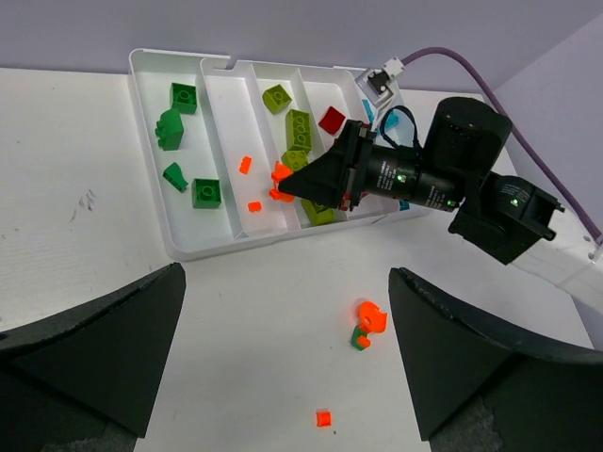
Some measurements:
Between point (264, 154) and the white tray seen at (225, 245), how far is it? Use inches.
The distance is about 6.7 inches.
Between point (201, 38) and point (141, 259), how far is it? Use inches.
The distance is about 11.4 inches.
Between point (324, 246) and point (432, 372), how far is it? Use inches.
The distance is about 17.1 inches.
